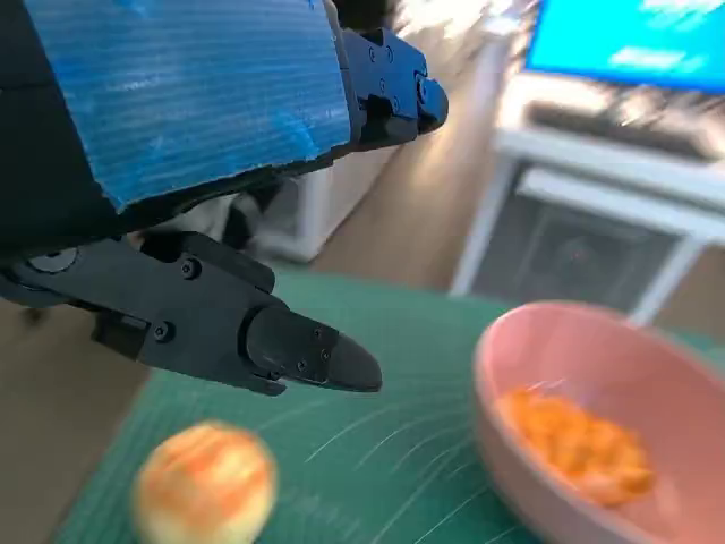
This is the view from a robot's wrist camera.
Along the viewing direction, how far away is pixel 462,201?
2312 millimetres.
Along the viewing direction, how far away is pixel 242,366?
96 millimetres.
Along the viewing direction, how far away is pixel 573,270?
1281 millimetres.
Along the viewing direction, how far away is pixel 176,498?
236 millimetres.
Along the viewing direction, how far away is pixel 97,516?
260 millimetres.
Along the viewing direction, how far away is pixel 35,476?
1004 millimetres.
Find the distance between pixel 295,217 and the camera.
1674 millimetres.
